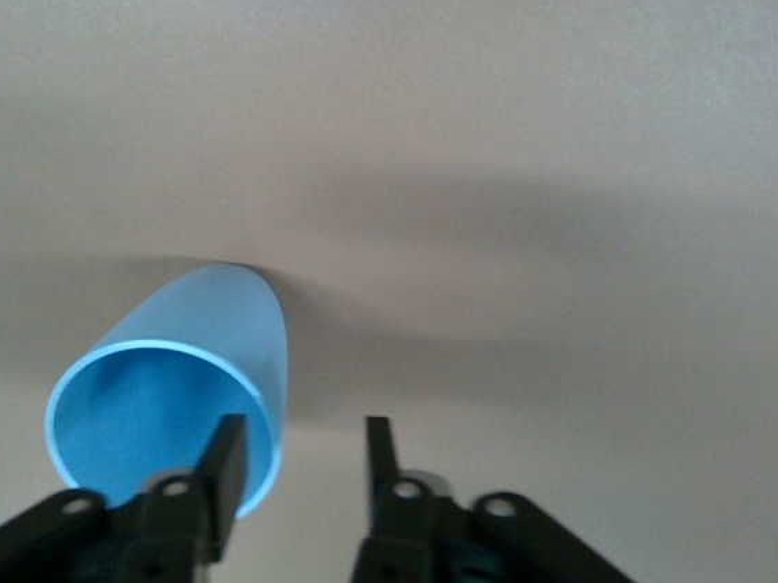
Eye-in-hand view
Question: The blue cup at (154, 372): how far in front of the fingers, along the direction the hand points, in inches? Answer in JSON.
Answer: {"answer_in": 3.0}

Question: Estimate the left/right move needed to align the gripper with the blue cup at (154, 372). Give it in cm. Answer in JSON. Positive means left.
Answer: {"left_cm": 7.4}

